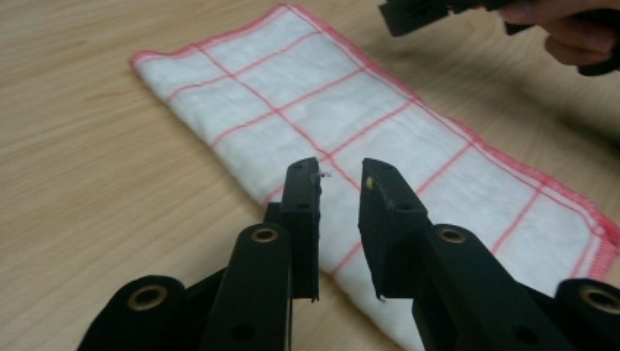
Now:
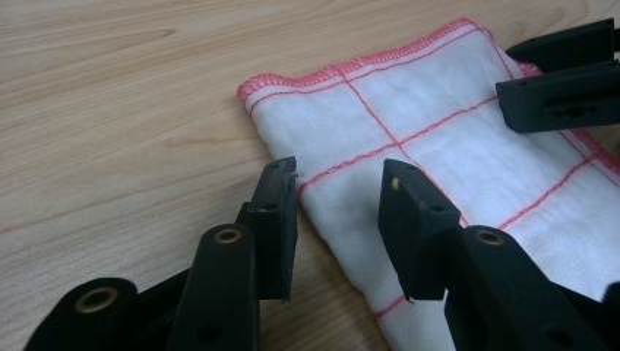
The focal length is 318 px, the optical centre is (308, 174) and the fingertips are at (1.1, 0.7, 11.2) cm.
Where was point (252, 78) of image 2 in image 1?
[136, 53]
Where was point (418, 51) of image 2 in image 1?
[252, 28]
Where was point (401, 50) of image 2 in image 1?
[241, 30]
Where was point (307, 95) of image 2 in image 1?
[181, 64]
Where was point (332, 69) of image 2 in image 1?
[193, 46]
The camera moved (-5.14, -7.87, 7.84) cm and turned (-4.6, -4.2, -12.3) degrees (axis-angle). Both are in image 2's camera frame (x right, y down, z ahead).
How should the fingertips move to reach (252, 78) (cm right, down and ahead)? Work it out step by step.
In image 1: (136, 53)
Lens distortion: small
Corrected for the turn = (136, 53) rotated by (4.6, 4.2, 12.3) degrees = (191, -5)
Shift in y = -5 - 78 = -83 px
Pixels from centre = -5 - 174 = -179 px
Depth = (focal length * move down - pixels from centre * move ahead) / shift = (318 * (-7.87) - (-179) * 7.84) / (-83) = (-2502.66 - (-1403.36)) / (-83) = -1099.3 / (-83) = 13.2 cm
Right of the camera = (x - centre x) * depth / focal length = (252 - 308) * 13.2 / 318 = -2.3 cm
Down from the camera = (y - centre y) * depth / focal length = (78 - 174) * 13.2 / 318 = -4.0 cm
From the fingertips = (right, down, depth) - fingertips = (-2.3, -4.0, 13.2) - (1.1, 0.7, 11.2) = (-3.4, -4.7, 2.0) cm
Would the fingertips close on that exact spot? no
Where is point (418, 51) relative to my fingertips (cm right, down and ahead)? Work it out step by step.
In image 1: (252, 28)
Lens distortion: small
Corrected for the turn = (252, 28) rotated by (4.6, 4.2, 12.3) degrees = (310, -9)
Shift in x = 310 - 418 = -108 px
Pixels from centre = 310 - 308 = 2 px
Depth = (focal length * move right - pixels from centre * move ahead) / shift = (318 * (-5.14) - 2 * 7.84) / (-108) = (-1634.52 - 15.68) / (-108) = -1650.2 / (-108) = 15.3 cm
Right of the camera = (x - centre x) * depth / focal length = (418 - 308) * 15.3 / 318 = 5.3 cm
Down from the camera = (y - centre y) * depth / focal length = (51 - 174) * 15.3 / 318 = -5.9 cm
From the fingertips = (right, down, depth) - fingertips = (5.3, -5.9, 15.3) - (1.1, 0.7, 11.2) = (4.2, -6.6, 4.1) cm
Would the fingertips close on that exact spot? no
